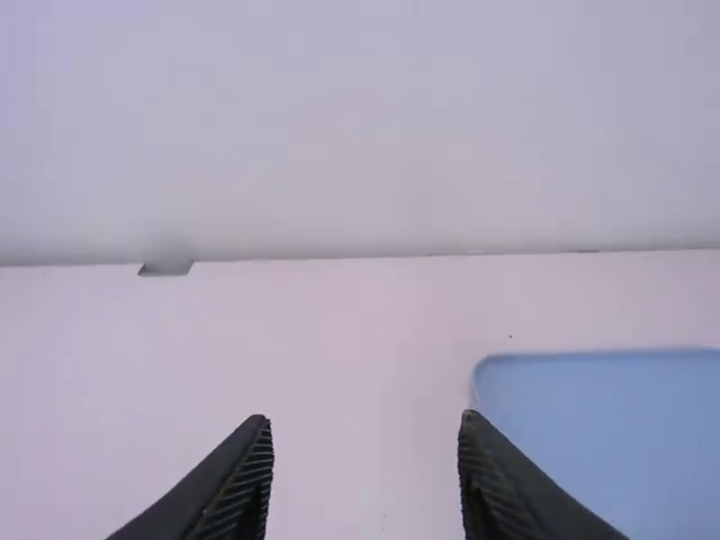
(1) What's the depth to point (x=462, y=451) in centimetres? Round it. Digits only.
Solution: 9
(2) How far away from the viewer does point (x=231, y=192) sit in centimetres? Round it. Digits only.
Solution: 56
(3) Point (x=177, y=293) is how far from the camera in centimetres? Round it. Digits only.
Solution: 53
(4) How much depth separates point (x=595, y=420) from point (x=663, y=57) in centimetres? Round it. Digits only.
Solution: 11
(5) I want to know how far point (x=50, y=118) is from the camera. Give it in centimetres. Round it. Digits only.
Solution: 51
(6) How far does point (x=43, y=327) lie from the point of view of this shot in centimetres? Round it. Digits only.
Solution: 48
